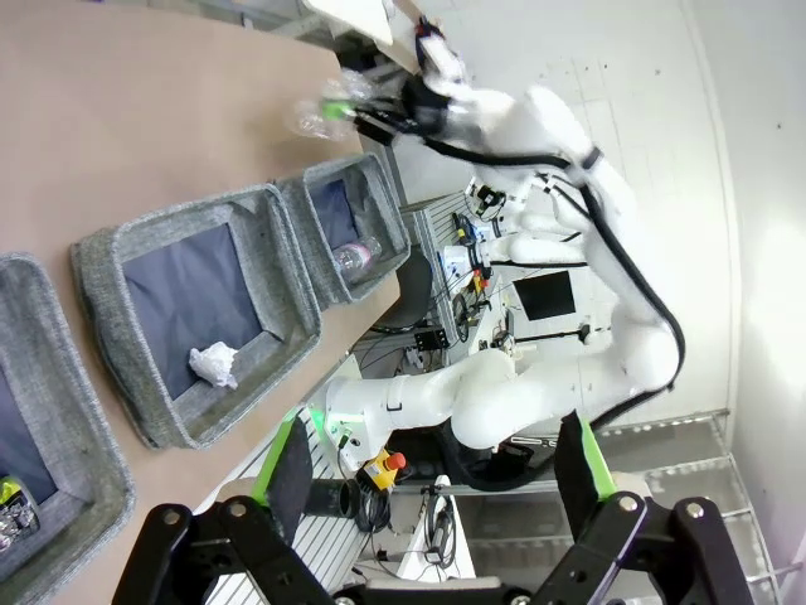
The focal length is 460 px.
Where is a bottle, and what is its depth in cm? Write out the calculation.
Location: (354, 257)
Opposite edges: (352, 242), (366, 270)
Span in pixels = sqrt((366 - 352)^2 + (270 - 242)^2) = 31 px
Physical span: about 5.6 cm
Depth = focal length * physical span / span in pixels = 460 * 5.6 / 31 = 83.1 cm
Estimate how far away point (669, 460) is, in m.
3.174
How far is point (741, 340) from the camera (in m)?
2.931
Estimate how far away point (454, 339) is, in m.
2.074
